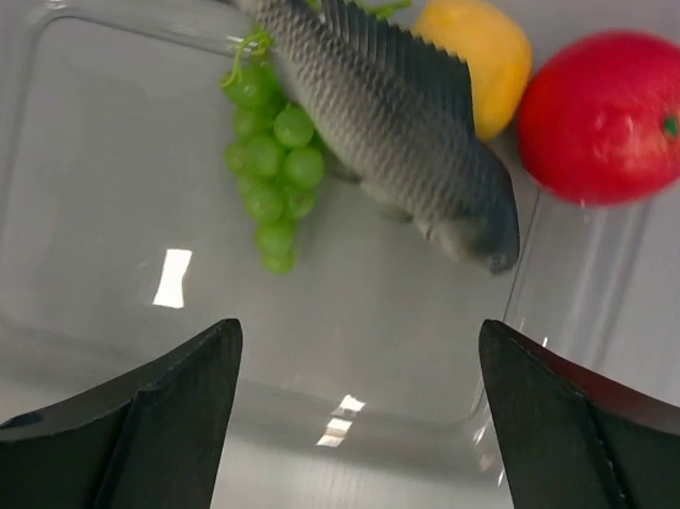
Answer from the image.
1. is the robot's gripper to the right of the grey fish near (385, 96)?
No.
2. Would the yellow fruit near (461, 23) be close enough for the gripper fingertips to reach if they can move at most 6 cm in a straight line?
No.
